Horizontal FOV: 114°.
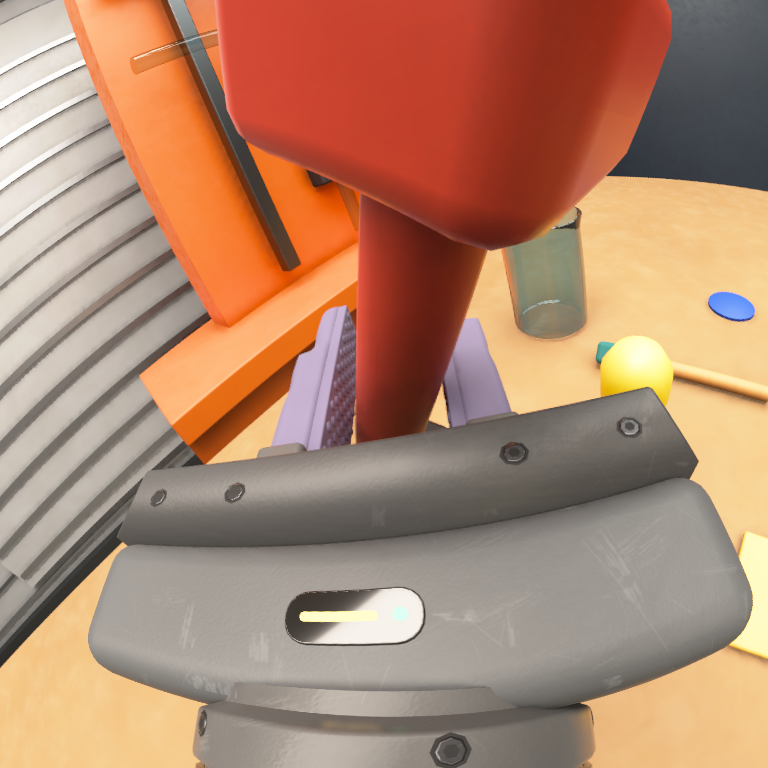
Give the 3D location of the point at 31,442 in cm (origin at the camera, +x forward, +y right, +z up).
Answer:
(121.1, -157.9, -26.2)

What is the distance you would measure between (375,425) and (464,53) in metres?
0.089

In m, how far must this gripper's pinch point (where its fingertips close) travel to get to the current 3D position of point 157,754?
0.404

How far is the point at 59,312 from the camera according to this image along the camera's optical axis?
121.9 centimetres

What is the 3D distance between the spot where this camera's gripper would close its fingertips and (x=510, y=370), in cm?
31.5

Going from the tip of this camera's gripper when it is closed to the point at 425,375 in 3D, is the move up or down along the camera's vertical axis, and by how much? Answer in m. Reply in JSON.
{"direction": "down", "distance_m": 0.025}

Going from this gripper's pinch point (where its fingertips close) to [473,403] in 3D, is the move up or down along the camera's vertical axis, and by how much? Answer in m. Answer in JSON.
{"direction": "down", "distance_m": 0.031}

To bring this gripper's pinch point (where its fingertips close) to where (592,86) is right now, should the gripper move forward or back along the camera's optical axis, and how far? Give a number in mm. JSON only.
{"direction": "back", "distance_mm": 133}

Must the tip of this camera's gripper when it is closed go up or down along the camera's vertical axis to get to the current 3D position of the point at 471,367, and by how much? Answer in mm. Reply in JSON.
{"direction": "down", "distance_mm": 22}

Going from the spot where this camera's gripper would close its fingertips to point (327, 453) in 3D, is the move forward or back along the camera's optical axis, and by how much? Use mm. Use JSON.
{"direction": "back", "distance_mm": 81}

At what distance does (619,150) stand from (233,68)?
45mm

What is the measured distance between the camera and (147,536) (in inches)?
2.47

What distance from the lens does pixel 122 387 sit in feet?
4.924

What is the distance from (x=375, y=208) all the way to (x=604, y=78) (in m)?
0.036

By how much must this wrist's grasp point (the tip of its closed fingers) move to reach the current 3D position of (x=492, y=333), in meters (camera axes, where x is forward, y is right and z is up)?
(0.349, 0.141, 0.041)

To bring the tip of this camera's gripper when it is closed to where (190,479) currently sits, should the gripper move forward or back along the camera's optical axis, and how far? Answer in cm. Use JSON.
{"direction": "back", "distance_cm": 7.8}

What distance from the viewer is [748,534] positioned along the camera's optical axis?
181mm

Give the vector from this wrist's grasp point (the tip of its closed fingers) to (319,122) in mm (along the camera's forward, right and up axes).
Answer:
(-121, -9, -2)

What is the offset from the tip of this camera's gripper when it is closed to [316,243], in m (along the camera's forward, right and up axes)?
(0.839, -0.186, 0.354)

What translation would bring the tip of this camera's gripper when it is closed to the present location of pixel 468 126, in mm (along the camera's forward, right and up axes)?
(-129, 2, -9)
